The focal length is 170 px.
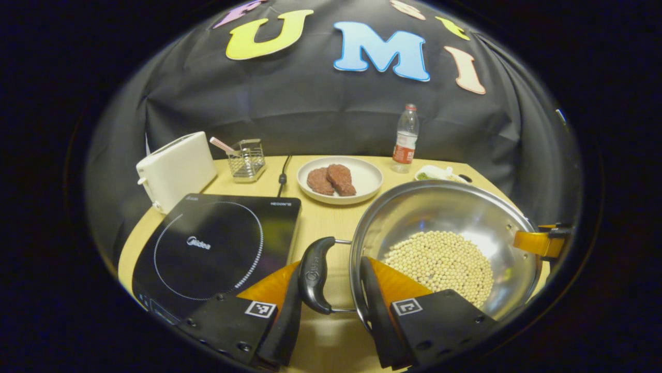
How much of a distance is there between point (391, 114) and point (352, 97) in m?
0.15

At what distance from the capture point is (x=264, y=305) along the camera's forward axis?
62 millimetres

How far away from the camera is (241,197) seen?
0.893 ft

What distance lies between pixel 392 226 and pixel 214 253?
0.799 ft

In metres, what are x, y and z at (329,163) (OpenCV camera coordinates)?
(-0.003, -0.085, 0.477)

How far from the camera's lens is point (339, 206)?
13.49 inches

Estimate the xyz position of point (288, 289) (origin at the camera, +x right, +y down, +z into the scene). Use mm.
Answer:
(-28, 77, 90)

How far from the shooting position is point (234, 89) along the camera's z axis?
395mm

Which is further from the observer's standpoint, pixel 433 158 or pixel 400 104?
pixel 433 158

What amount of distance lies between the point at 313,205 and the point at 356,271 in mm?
237

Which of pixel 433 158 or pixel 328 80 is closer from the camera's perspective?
pixel 328 80

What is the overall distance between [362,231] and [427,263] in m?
0.12

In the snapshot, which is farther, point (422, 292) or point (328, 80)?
point (328, 80)

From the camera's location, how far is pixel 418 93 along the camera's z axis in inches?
16.53

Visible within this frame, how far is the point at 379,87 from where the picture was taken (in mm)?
422

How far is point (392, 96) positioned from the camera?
437mm

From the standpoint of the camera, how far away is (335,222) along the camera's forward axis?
0.989 feet

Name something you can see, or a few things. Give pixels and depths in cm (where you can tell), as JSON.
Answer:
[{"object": "steel pot", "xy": [439, 212], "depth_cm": 21.9}, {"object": "black induction cooktop", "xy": [207, 243], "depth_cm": 17.3}, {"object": "plate", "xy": [370, 178], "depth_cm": 42.4}, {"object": "water bottle", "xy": [406, 137]}, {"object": "white toaster", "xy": [176, 171]}]
